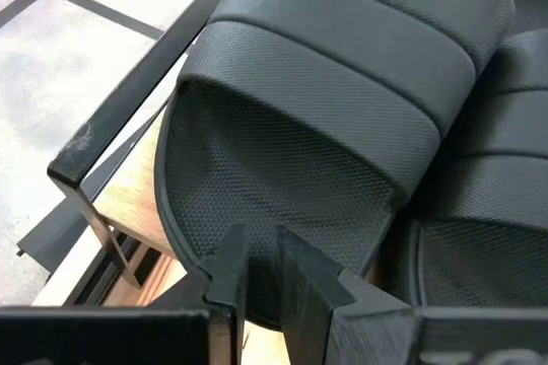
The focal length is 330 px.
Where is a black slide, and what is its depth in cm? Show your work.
Position in the image: (326, 82)
Endpoints: (190, 50), (418, 182)
Size in pixels = √((418 - 190)² + (182 - 50)²) = 263 px
Physical size ≈ 8.8 cm
Depth = focal length · physical size / size in pixels = 330 · 8.8 / 263 = 11.0 cm
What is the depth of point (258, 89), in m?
0.105
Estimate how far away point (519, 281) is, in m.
0.099
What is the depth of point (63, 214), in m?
0.614
